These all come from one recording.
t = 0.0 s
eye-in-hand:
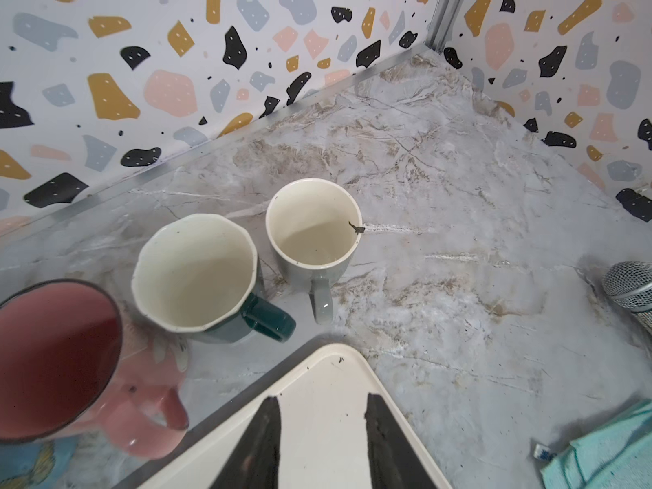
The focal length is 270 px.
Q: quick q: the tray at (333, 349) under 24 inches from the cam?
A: Yes.
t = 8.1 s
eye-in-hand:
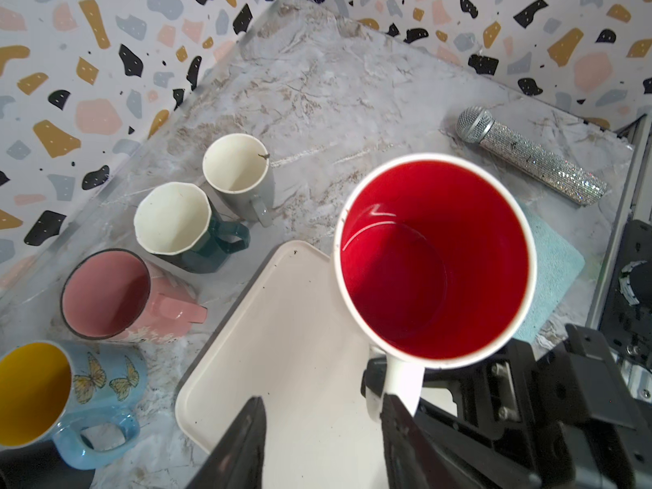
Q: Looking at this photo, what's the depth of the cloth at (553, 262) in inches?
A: 15.5 inches.
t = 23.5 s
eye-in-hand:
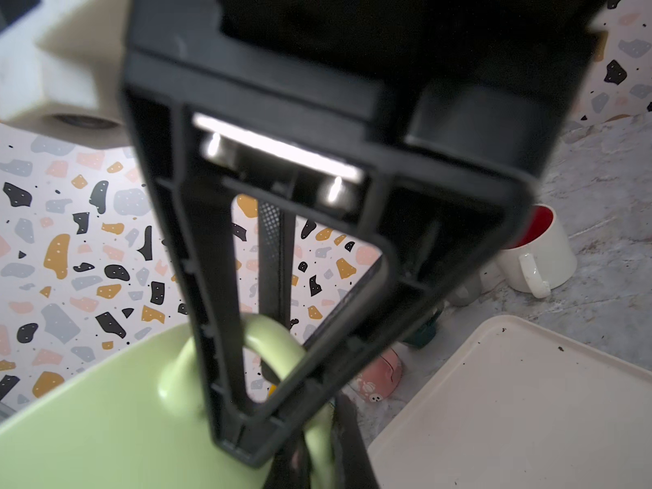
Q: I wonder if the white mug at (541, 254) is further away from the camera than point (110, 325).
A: No.
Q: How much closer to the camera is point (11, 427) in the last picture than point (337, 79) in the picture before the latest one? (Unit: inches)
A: 18.4 inches.
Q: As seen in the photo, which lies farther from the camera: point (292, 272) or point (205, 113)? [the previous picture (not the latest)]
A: Point (205, 113).
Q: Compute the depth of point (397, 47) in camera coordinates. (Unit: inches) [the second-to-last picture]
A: 21.8 inches.
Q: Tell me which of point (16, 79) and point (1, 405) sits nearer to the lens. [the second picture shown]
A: Point (1, 405).
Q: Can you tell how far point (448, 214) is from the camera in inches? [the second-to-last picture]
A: 5.2 inches.
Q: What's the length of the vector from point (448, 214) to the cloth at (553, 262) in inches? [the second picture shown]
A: 14.8 inches.
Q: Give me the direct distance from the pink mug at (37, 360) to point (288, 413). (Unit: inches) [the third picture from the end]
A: 7.6 inches.
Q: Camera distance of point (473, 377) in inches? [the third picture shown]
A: 13.2 inches.
